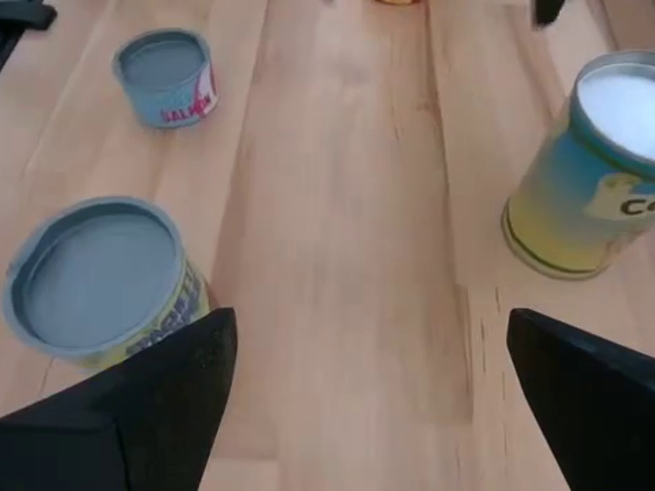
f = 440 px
How far apart are the surface at (199, 383) and the surface at (508, 293) in real space, point to point? Reply in plain English.
The distance is about 201 millimeters.
Which one is farther, camera-wise: the surface at (508, 293) or the surface at (199, 383)? Reply in plain English.
It's the surface at (508, 293).
Report the depth value at the surface at (23, 207). Reply in plain English.
About 279 millimeters.
